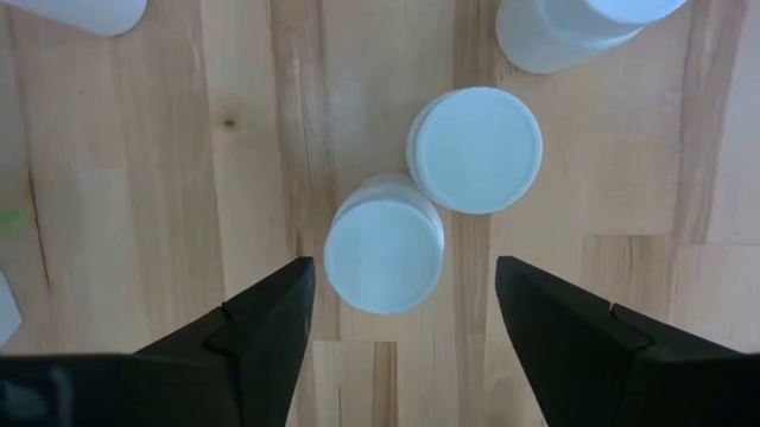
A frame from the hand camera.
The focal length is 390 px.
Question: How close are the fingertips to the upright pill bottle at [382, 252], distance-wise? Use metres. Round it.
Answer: 0.01 metres

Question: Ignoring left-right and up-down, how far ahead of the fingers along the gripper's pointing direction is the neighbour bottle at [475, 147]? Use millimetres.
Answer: 9 millimetres

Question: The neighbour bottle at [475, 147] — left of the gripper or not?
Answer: no

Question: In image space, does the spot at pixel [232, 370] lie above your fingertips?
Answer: no

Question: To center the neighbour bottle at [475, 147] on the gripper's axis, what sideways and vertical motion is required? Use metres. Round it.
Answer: 0.02 metres to the right, 0.04 metres up

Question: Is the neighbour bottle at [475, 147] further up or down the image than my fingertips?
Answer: up

